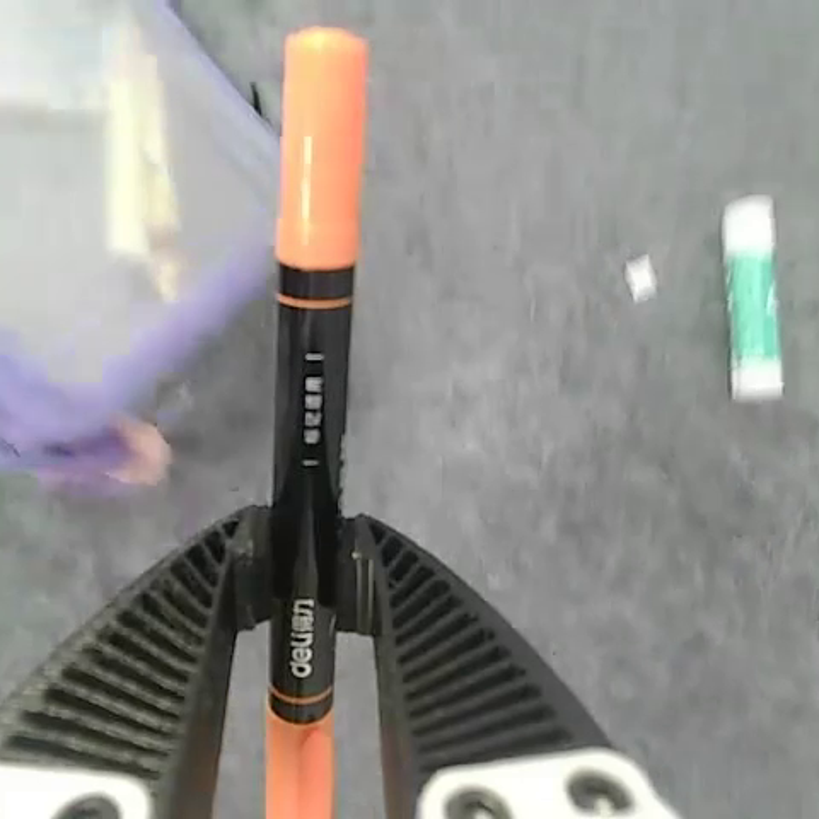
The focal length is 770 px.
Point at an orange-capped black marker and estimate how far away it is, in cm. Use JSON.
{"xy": [316, 290], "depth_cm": 11.7}
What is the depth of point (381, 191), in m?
0.34
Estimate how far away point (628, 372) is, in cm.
33.6
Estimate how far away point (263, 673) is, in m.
0.30
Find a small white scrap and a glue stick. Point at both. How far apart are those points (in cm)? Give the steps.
Small white scrap: at (638, 278), depth ≈ 34.3 cm
Glue stick: at (753, 296), depth ≈ 32.8 cm
Difference across the image ≈ 4.4 cm
Depth difference = 34.3 − 32.8 = 1.5 cm
Straight-line distance = √(difference across the image² + depth difference²) = √(4.4² + 1.5²) = 4.6 cm
